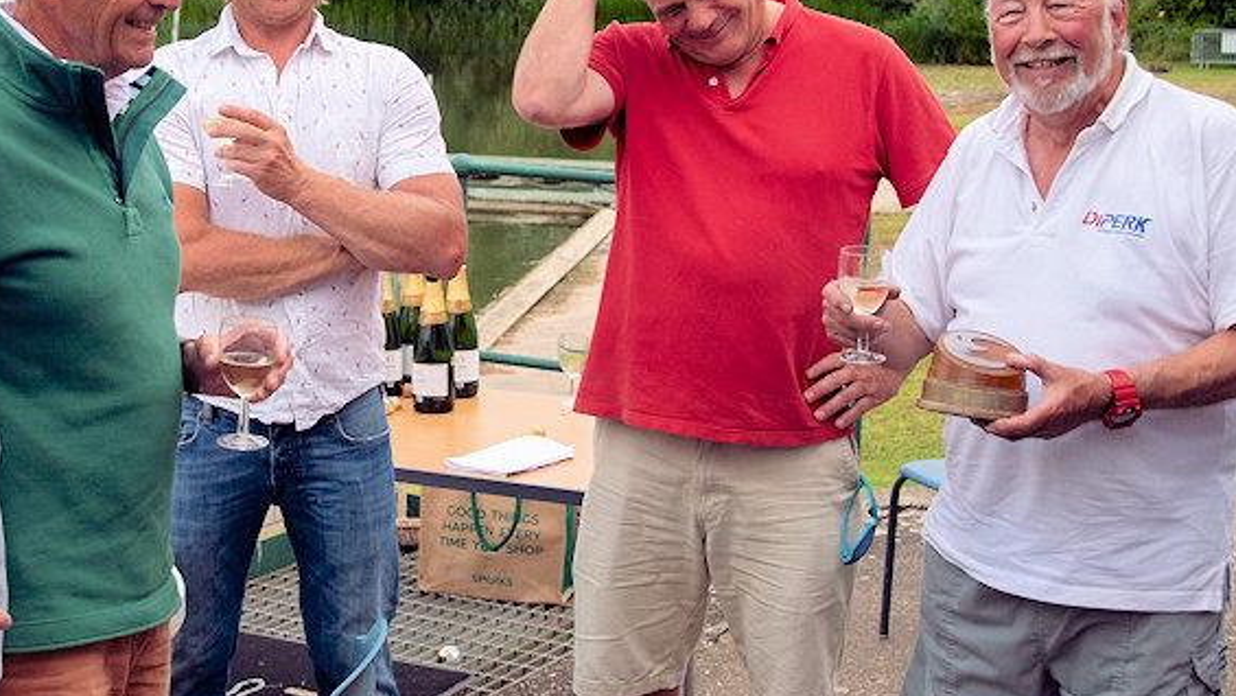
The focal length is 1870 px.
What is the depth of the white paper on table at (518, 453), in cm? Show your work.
Opposite edges: (455, 469), (569, 444)
Real size ≈ 28.9 cm
Size in pixels = √((569 - 455)² + (469 - 444)²) = 117 px
Distance from the camera = focal length · real size / size in pixels = 1870 · 28.9 / 117 = 461.9 cm
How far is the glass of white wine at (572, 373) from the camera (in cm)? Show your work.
Opposite edges: (573, 333), (573, 406)
Real size ≈ 18.3 cm
Size in pixels = 406 - 333 = 73 px
Distance from the camera = focal length · real size / size in pixels = 1870 · 18.3 / 73 = 468.8 cm
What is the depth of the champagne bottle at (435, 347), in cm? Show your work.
Opposite edges: (430, 279), (433, 414)
Real size ≈ 37.8 cm
Size in pixels = √((433 - 430)² + (414 - 279)²) = 135 px
Distance from the camera = focal length · real size / size in pixels = 1870 · 37.8 / 135 = 523.6 cm
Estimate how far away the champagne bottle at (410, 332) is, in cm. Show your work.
Opposite edges: (407, 274), (403, 389)
Real size ≈ 33.3 cm
Size in pixels = √((407 - 403)² + (389 - 274)²) = 115 px
Distance from the camera = focal length · real size / size in pixels = 1870 · 33.3 / 115 = 541.5 cm
